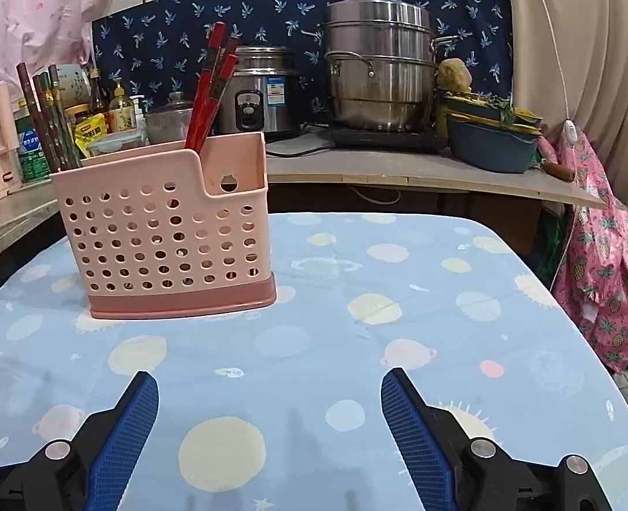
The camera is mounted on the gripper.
> Can you tell if the surface at x=145, y=400 is more than 4 centimeters away from the camera? (Y/N)
Y.
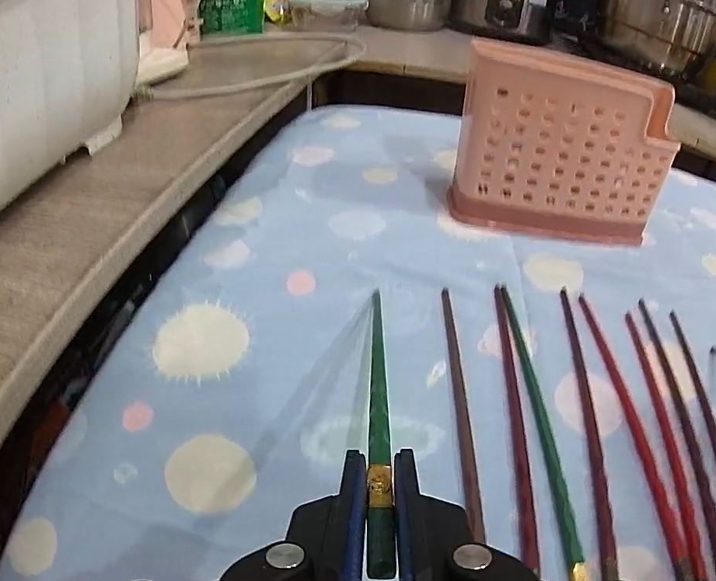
> Can you tell if the surface at x=503, y=149 is more than 78 centimeters away from the camera? (Y/N)
N.
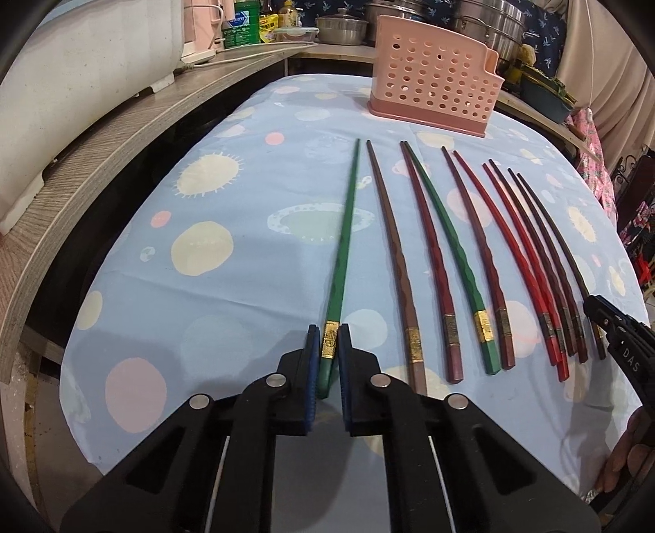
> Can you tell if the surface at x=540, y=317 is more than 7 centimeters away from the camera? (Y/N)
Y.
